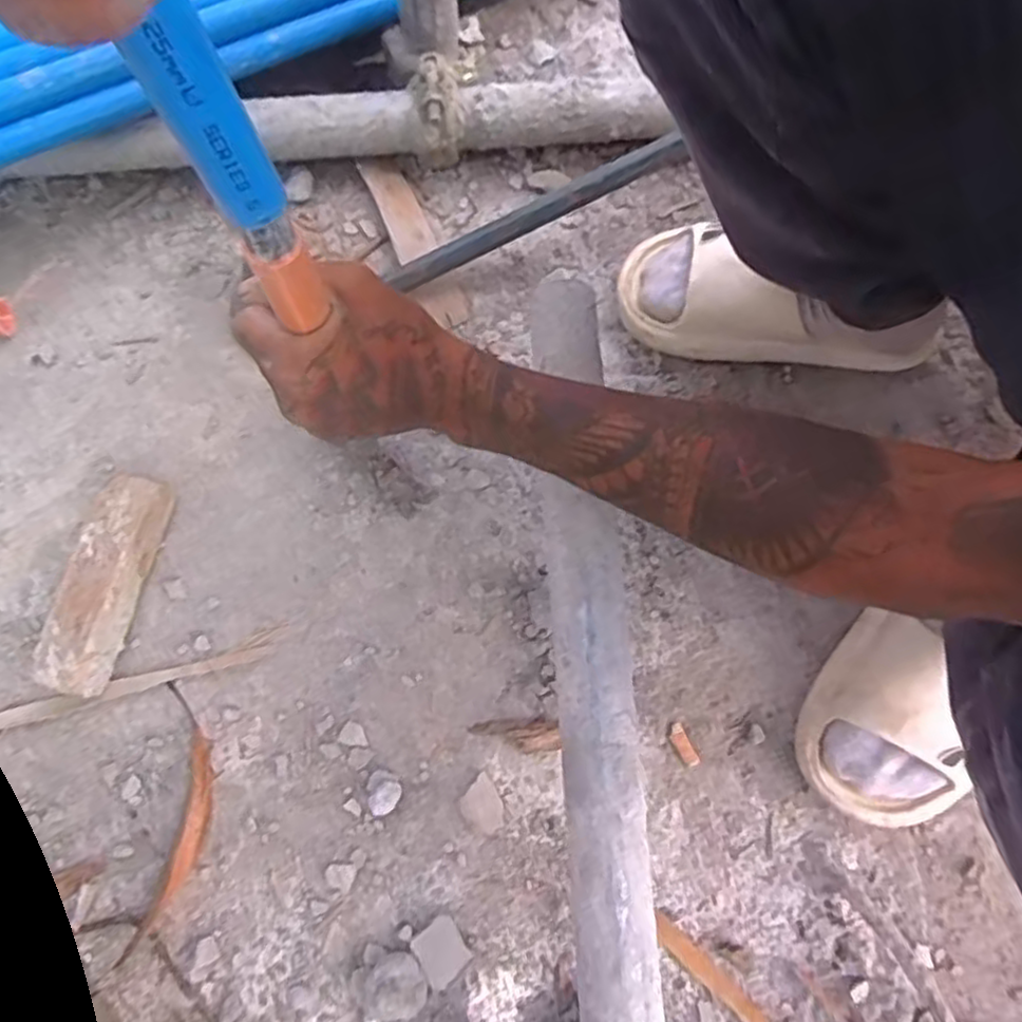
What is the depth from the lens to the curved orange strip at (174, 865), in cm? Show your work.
Edges: (197, 726), (118, 966)
True size parallel to the image plane ≈ 18.0 cm
Size in the image = √((197 − 118)² + (966 − 726)²) = 253 px
Focal length ≈ 720 px
Depth = focal length × true size ÷ size in the image = 720 × 18.0 ÷ 253 = 51.2 cm
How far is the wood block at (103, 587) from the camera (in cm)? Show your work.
Edges: (143, 476), (62, 694)
True size parallel to the image plane ≈ 17.4 cm
Size in the image = √((143 − 62)² + (694 − 476)²) = 233 px
Depth = focal length × true size ÷ size in the image = 720 × 17.4 ÷ 233 = 53.8 cm
